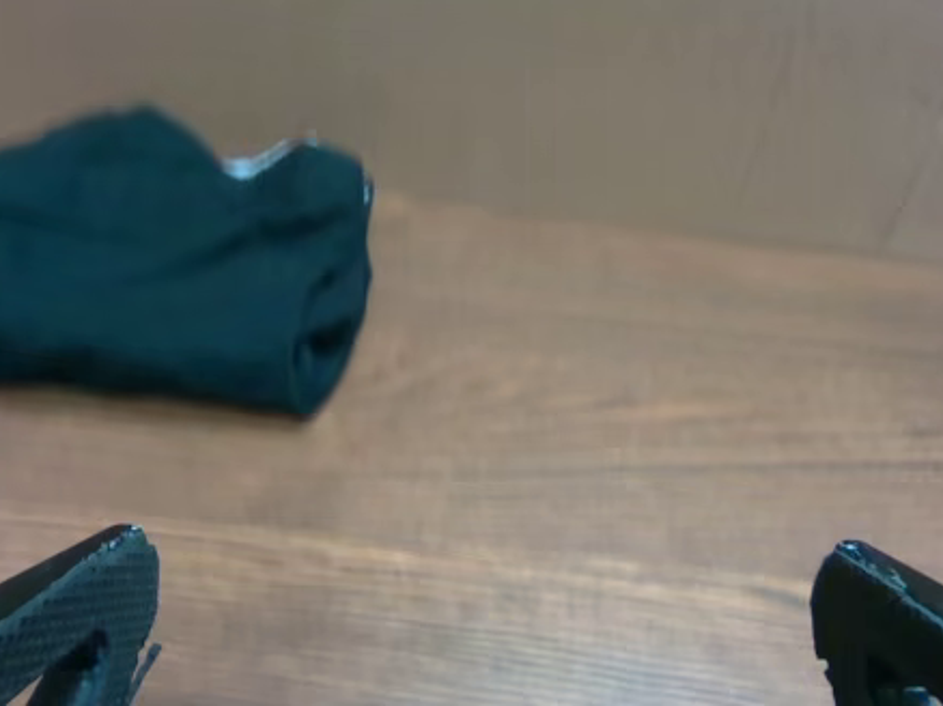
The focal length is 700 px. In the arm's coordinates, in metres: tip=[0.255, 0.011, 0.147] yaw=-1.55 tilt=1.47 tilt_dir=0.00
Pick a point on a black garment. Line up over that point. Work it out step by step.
Black garment: pixel (85, 263)
Spot straight below the gripper: below the picture
Error right in the picture ≈ -0.199 m
Error up in the picture ≈ 0.267 m
Picture right, in the arm's axes = (cos(yaw), sin(yaw)) = (cos(-1.55), sin(-1.55)) = (0.021, -1.000)
Picture up, in the arm's axes = (-sin(yaw), cos(yaw)) = (1.000, 0.021)
Move = error right × picture right + error up × picture up = -0.199 × (0.021, -1.000) + 0.267 × (1.000, 0.021) = (0.263, 0.205) m
New position = tip + move = (0.255, 0.011) + (0.263, 0.205) = (0.518, 0.216) m
Length of the move = √(0.263² + 0.205²) = 0.333 m
Lined up to begin with (within 0.02 m)? 0.333 ≥ 0.02, so no
